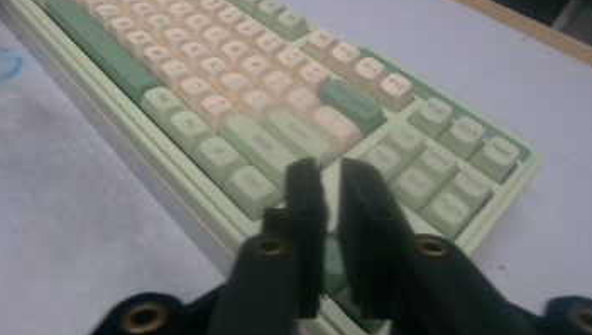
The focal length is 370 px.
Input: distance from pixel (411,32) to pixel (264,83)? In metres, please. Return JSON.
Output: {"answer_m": 0.186}
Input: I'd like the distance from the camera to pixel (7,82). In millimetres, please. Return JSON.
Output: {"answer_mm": 224}
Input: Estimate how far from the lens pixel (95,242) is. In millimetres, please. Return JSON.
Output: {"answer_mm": 165}
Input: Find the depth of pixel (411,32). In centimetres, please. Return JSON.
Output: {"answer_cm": 32.8}
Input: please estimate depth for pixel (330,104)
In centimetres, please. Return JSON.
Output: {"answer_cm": 20.2}
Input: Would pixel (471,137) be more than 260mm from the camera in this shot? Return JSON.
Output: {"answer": false}
